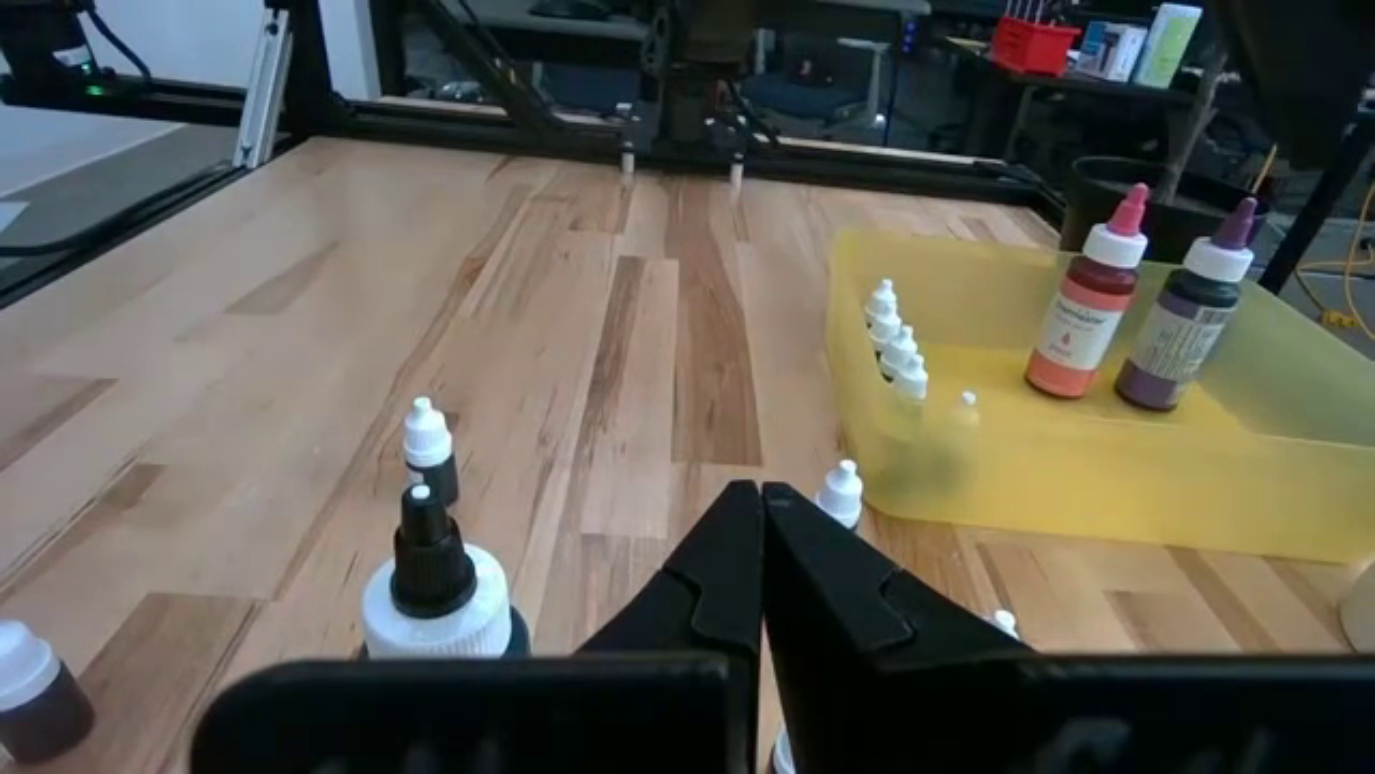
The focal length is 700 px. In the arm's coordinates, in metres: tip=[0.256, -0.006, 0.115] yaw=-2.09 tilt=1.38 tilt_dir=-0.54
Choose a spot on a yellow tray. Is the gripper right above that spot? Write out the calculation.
Yellow tray: at (1234, 474)
Going straight down, the gripper lands: below the picture
Error right in the picture ≈ 0.219 m
Error up in the picture ≈ 0.141 m
Picture right, in the arm's axes = (cos(yaw), sin(yaw)) = (cos(-2.09), sin(-2.09)) = (-0.496, -0.868)
Picture up, in the arm's axes = (-sin(yaw), cos(yaw)) = (0.868, -0.496)
Move = error right × picture right + error up × picture up = 0.219 × (-0.496, -0.868) + 0.141 × (0.868, -0.496) = (0.014, -0.260) m
Target = tip + move = (0.256, -0.006) + (0.014, -0.260) = (0.270, -0.266) m
Distance to move = √(0.014² + (-0.260)²) = 0.260 m
Lined up (within 0.02 m)? 0.260 ≥ 0.02, so no
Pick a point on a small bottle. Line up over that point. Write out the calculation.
Small bottle: at (1090, 302)
Going straight down, the gripper lands: below the picture
Error right in the picture ≈ 0.206 m
Error up in the picture ≈ 0.256 m
Picture right, in the arm's axes = (cos(yaw), sin(yaw)) = (cos(-2.09), sin(-2.09)) = (-0.496, -0.868)
Picture up, in the arm's axes = (-sin(yaw), cos(yaw)) = (0.868, -0.496)
Move = error right × picture right + error up × picture up = 0.206 × (-0.496, -0.868) + 0.256 × (0.868, -0.496) = (0.120, -0.306) m
Target = tip + move = (0.256, -0.006) + (0.120, -0.306) = (0.376, -0.312) m
Distance to move = √(0.120² + (-0.306)²) = 0.329 m
Lined up before the move (within 0.02 m)? 0.329 ≥ 0.02, so no
